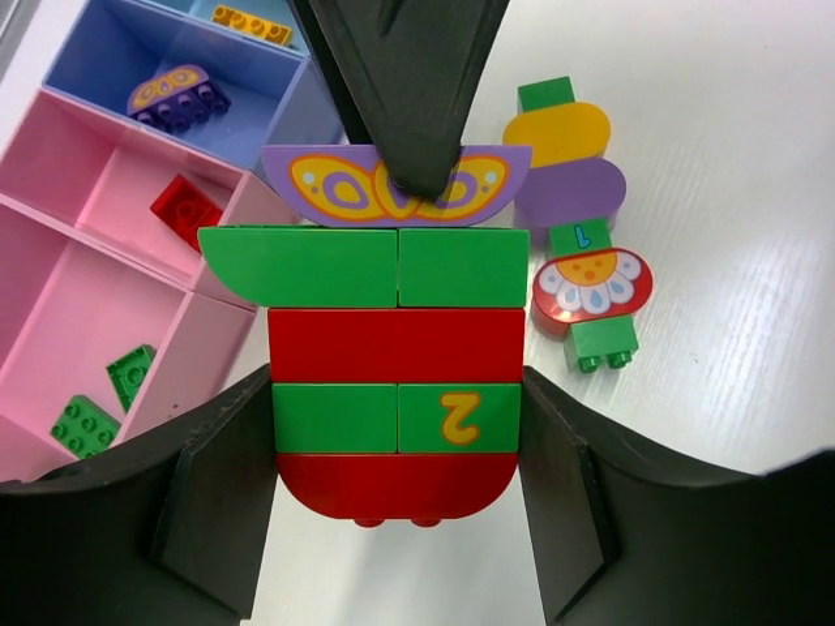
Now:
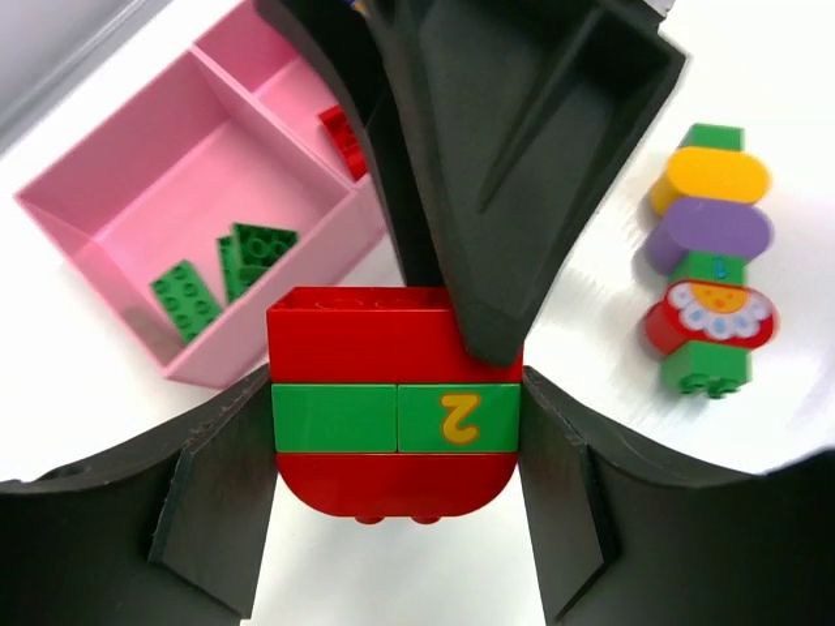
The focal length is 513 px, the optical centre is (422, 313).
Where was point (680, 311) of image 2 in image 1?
[554, 296]
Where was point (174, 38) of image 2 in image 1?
out of view
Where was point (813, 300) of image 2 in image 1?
[695, 226]
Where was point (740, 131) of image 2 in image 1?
[565, 79]
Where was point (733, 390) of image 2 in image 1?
[628, 360]
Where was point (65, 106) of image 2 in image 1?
out of view
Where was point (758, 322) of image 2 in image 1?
[632, 282]
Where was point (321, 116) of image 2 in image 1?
[153, 208]
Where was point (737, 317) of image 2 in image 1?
[611, 283]
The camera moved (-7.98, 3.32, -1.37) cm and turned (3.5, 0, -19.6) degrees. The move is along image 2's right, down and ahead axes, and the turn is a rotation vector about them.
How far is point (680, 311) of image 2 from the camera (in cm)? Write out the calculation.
Same point in image 1: (554, 296)
Lens distortion: small
Corrected for the turn = (554, 296) rotated by (-3.5, 0, 19.6) degrees = (547, 372)
Shift in x = 547 - 680 = -133 px
Pixels from centre = 547 - 422 = 125 px
Depth = (focal length * move right - pixels from centre * move ahead) / shift = (513 * (-7.98) - 125 * (-1.37)) / (-133) = (-4093.74 - (-171.25)) / (-133) = -3922.49 / (-133) = 29.5 cm
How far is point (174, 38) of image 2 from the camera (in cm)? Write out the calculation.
Same point in image 1: out of view, so can't triangulate
Depth by eye: about 43.2 cm
